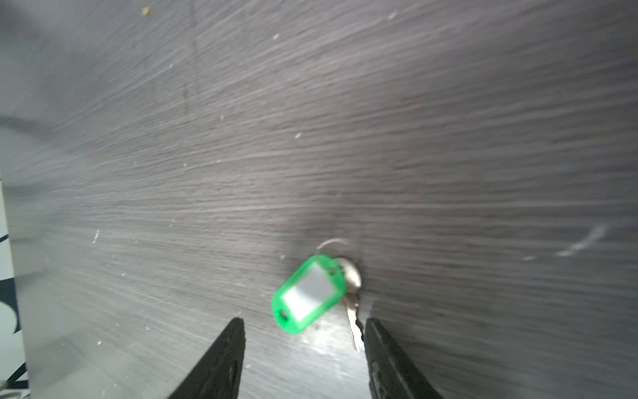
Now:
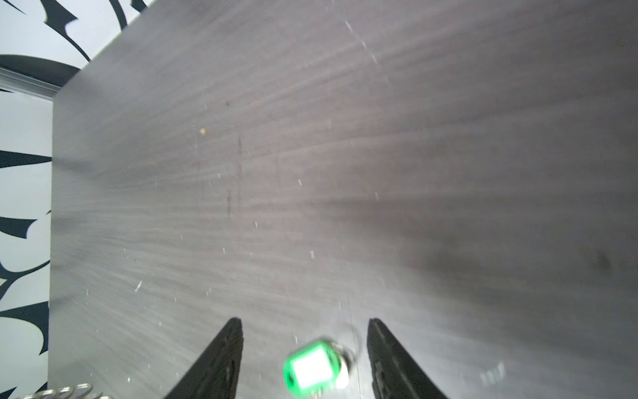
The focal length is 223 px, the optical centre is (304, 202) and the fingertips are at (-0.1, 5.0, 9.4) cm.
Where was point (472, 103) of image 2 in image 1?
out of view
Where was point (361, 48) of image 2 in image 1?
out of view
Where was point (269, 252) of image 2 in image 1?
[240, 152]
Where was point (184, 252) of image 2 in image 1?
[140, 182]
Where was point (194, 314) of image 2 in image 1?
[159, 254]
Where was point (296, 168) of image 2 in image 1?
[270, 18]
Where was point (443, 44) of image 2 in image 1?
out of view
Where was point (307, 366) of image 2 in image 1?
[302, 293]
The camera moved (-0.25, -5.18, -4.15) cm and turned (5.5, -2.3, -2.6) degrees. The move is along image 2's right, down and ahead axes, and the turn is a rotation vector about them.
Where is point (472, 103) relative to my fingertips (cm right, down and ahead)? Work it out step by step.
In image 1: out of view, so can't triangulate
Estimated depth: about 10.8 cm
Right of the camera: about 8.2 cm
Down from the camera: about -4.5 cm
From the fingertips = (right, down, depth) - fingertips = (8.2, -4.5, 10.8) - (-0.1, 5.0, 9.4) = (8.3, -9.5, 1.4) cm
If I closed now, would that point be between the fingertips? no
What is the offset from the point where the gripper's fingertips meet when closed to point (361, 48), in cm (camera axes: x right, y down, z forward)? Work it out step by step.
In image 1: out of view, so can't triangulate
Estimated depth: about 13.7 cm
Right of the camera: about 3.5 cm
Down from the camera: about -8.9 cm
From the fingertips = (right, down, depth) - fingertips = (3.5, -8.9, 13.7) - (-0.1, 5.0, 9.4) = (3.6, -13.9, 4.3) cm
If I closed now, would that point be between the fingertips? no
